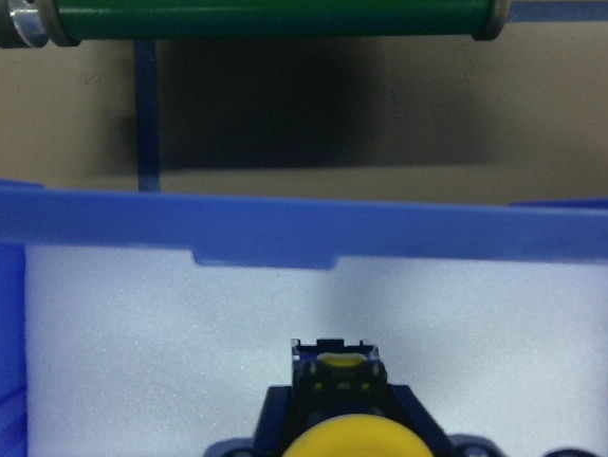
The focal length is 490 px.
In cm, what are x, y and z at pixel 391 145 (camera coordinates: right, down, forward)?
(4.2, -4.0, 23.4)

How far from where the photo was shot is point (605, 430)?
9.04 inches

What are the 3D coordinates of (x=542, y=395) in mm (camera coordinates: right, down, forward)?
(113, 79, 230)

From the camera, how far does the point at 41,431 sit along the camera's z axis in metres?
0.23

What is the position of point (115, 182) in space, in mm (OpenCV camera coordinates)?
(-89, -22, 232)

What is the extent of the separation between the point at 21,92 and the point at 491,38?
0.21m

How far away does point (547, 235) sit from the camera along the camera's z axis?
0.333 ft

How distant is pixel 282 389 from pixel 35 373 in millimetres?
140

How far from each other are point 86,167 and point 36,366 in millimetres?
95

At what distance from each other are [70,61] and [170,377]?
156 millimetres

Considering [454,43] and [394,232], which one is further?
[454,43]

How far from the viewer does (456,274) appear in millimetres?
229

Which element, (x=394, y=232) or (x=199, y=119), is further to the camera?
(x=199, y=119)

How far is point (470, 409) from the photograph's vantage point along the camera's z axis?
0.23m

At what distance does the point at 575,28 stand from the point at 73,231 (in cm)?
24.2

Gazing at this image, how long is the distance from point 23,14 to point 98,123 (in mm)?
69

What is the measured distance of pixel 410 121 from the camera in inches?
9.20

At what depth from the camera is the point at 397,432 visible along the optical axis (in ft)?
0.39

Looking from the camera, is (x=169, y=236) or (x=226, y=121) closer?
(x=169, y=236)

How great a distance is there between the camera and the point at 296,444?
0.398 ft

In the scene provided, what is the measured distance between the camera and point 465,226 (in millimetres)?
101
